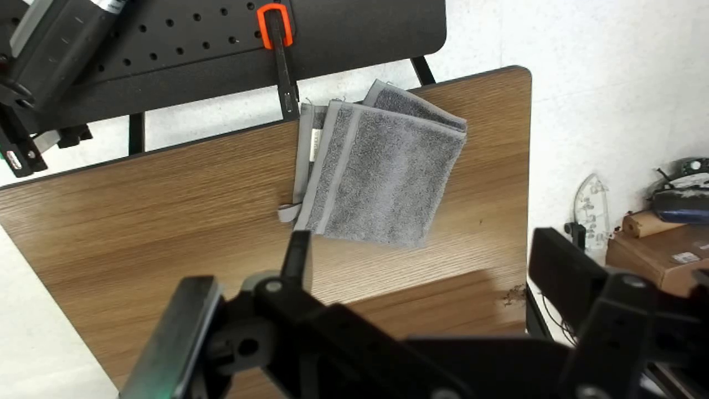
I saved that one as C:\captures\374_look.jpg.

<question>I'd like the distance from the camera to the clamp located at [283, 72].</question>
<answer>~38.7 centimetres</answer>
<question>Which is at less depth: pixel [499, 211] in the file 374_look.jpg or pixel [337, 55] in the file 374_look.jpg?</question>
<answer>pixel [337, 55] in the file 374_look.jpg</answer>
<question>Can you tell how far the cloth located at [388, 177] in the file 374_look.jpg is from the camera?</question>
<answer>~46.2 centimetres</answer>
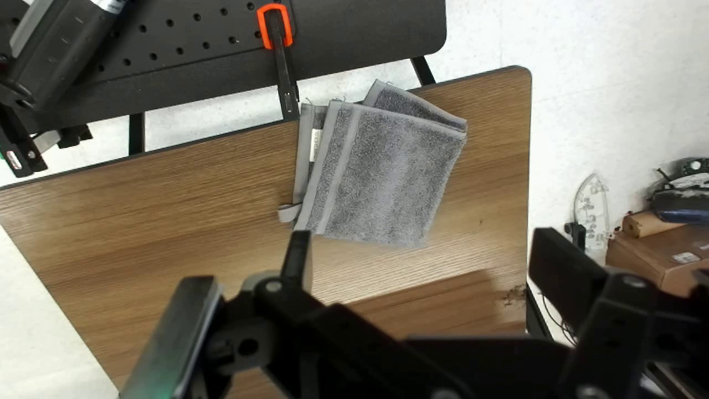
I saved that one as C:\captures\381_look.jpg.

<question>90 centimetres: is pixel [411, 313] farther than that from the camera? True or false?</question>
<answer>false</answer>
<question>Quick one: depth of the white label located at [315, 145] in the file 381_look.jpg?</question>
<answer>~45.6 centimetres</answer>
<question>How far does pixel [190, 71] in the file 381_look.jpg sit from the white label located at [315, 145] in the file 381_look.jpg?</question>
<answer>~14.7 centimetres</answer>
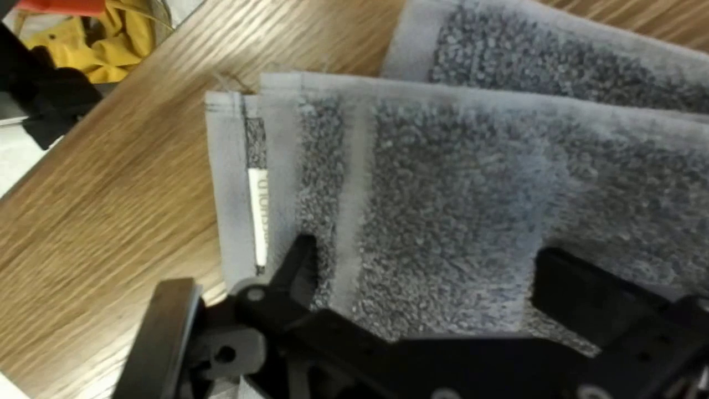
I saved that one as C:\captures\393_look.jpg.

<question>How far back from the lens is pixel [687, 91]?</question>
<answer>~12.2 centimetres</answer>
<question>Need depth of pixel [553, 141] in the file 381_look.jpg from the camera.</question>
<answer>~124.2 centimetres</answer>
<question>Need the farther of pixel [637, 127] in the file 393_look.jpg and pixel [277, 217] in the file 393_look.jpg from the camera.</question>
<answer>pixel [277, 217] in the file 393_look.jpg</answer>
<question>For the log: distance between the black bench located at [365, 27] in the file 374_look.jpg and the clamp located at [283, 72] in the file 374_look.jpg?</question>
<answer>~9.9 centimetres</answer>
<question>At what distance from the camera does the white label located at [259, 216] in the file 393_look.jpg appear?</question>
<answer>~15.7 centimetres</answer>
